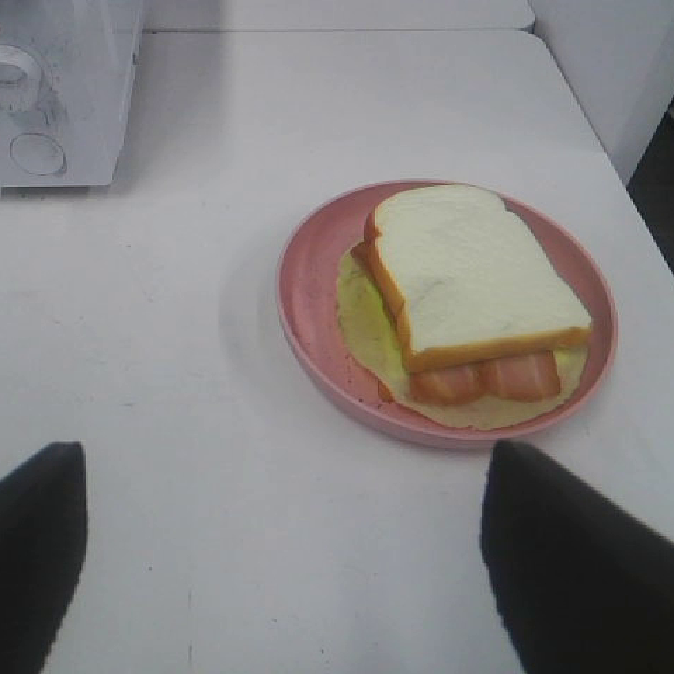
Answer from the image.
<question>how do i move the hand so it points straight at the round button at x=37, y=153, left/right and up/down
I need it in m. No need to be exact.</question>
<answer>left 0.16, then up 0.00</answer>
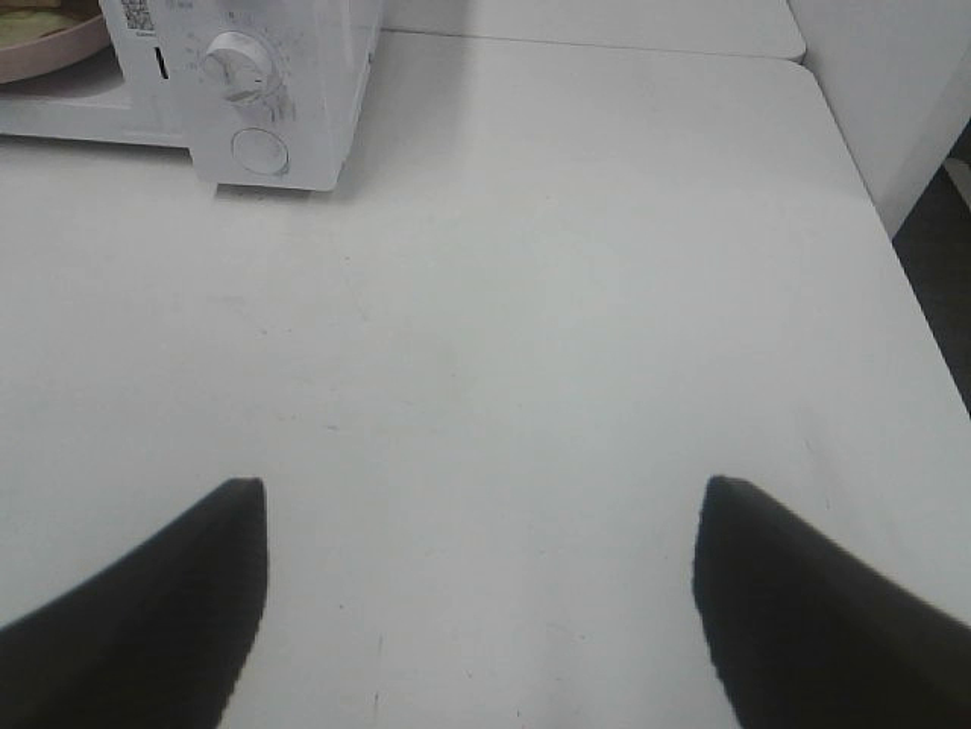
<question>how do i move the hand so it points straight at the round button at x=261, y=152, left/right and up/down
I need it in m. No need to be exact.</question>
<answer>left 0.14, then up 0.01</answer>
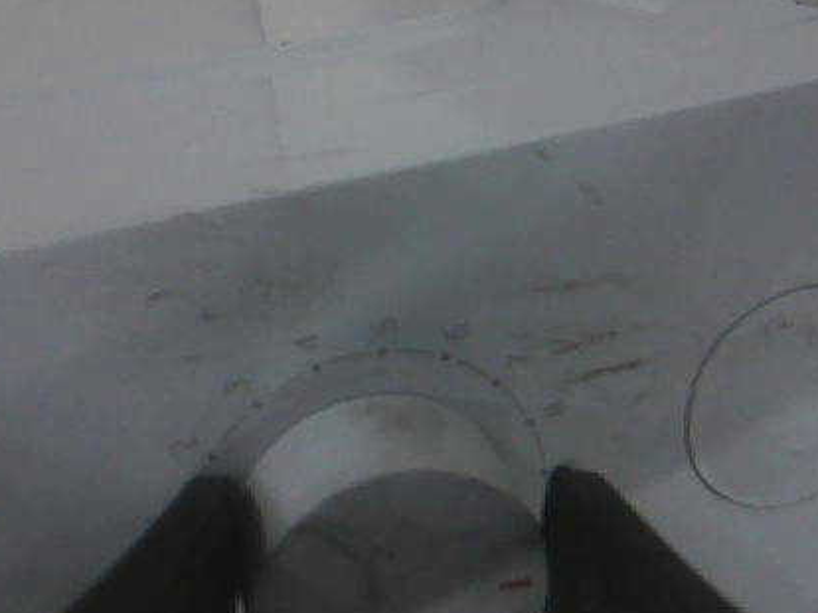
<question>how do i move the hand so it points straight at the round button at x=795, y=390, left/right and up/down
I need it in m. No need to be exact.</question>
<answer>right 0.06, then up 0.01</answer>
